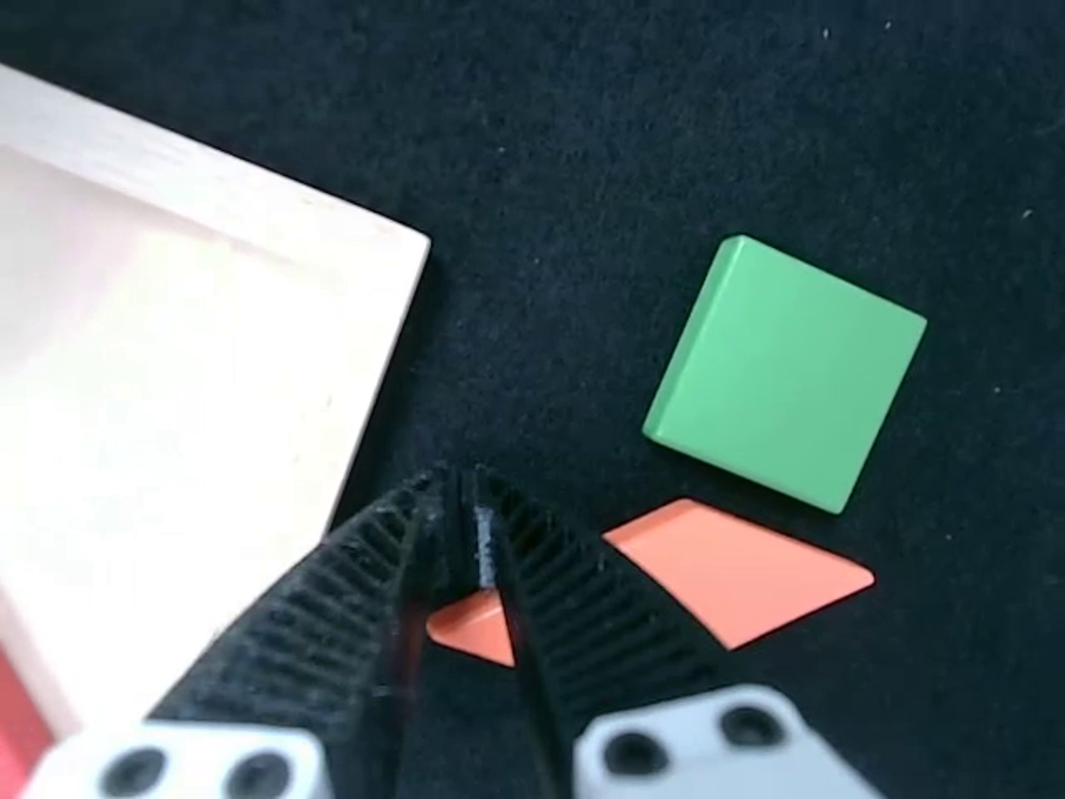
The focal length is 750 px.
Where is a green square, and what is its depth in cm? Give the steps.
Position in the image: (789, 362)
Endpoints: (741, 475), (828, 273)
Size in the image = √((828 - 741)² + (475 - 273)²) = 220 px
Actual size ≈ 3.5 cm
Depth = focal length · actual size / size in the image = 750 · 3.5 / 220 = 11.9 cm
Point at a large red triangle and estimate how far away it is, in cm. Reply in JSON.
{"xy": [744, 578], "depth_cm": 12.6}
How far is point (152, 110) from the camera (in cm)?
11.6
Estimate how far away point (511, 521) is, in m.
0.114
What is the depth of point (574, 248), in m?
0.126
